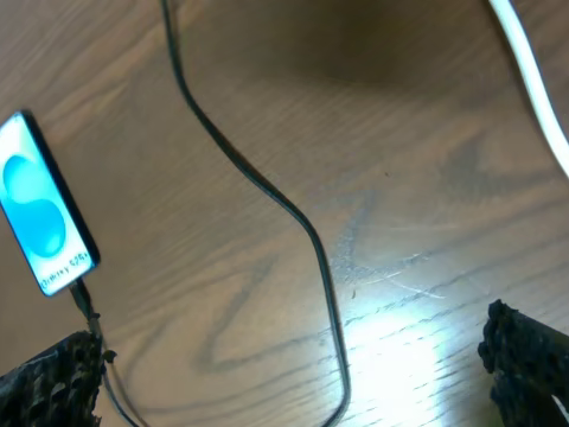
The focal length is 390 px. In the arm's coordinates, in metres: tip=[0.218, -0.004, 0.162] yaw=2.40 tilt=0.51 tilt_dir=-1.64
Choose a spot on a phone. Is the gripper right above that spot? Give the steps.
Phone: at (49, 227)
Where the gripper would land: (361, 254)
Offset right in the picture ≈ -0.272 m
Offset up in the picture ≈ 0.010 m
Picture right, in the arm's axes = (cos(yaw), sin(yaw)) = (cos(2.40), sin(2.40)) = (-0.737, 0.675)
Picture up, in the arm's axes = (-sin(yaw), cos(yaw)) = (-0.675, -0.737)
Move = offset right × picture right + offset up × picture up = -0.272 × (-0.737, 0.675) + 0.010 × (-0.675, -0.737) = (0.194, -0.191) m
New position = tip + move = (0.218, -0.004) + (0.194, -0.191) = (0.412, -0.195) m
Distance to move = √(0.194² + (-0.191)²) = 0.272 m
Lined up (within 0.02 m)? 0.272 ≥ 0.02, so no
